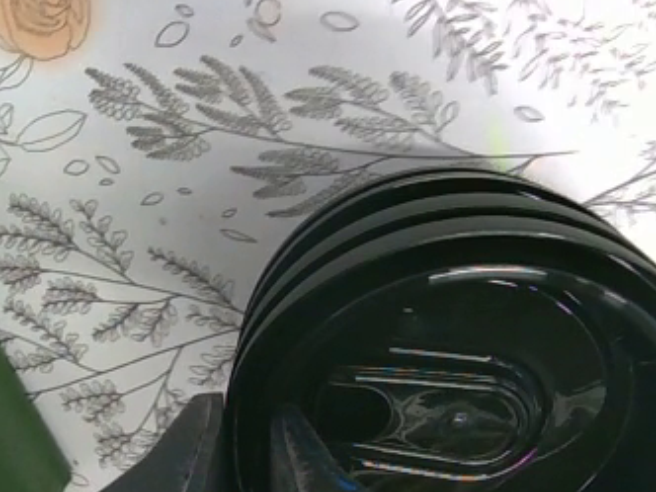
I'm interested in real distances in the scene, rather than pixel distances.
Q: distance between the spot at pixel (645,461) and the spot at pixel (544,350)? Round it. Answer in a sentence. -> I get 3cm.
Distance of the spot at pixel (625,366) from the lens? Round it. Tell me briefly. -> 14cm, roughly.
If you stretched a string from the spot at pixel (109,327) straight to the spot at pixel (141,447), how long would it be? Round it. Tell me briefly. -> 4cm
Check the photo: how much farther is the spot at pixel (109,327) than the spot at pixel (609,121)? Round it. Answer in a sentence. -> The spot at pixel (109,327) is farther by 3cm.
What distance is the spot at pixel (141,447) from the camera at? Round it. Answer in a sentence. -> The camera is 22cm from the spot at pixel (141,447).
